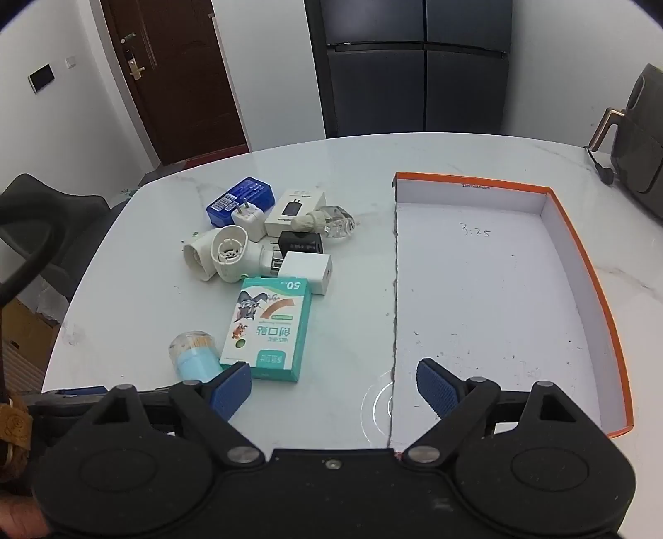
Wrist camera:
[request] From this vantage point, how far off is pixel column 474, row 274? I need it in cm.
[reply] 31.4cm.
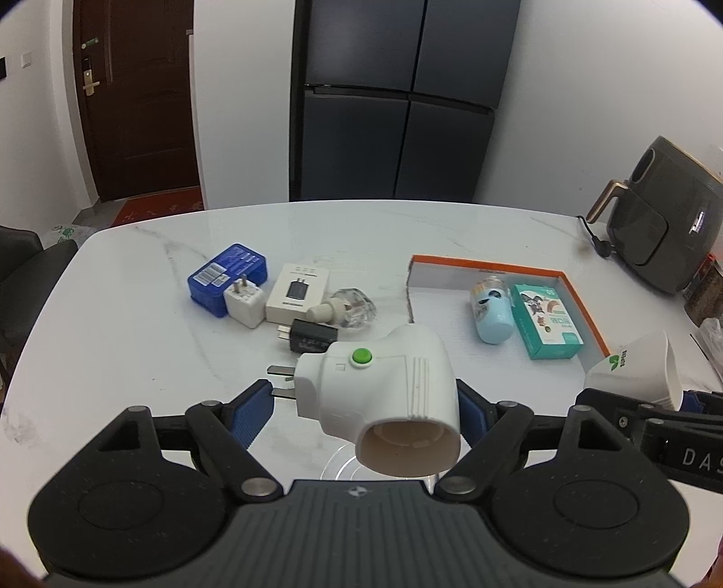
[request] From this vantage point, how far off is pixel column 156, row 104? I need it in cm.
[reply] 141.4cm.
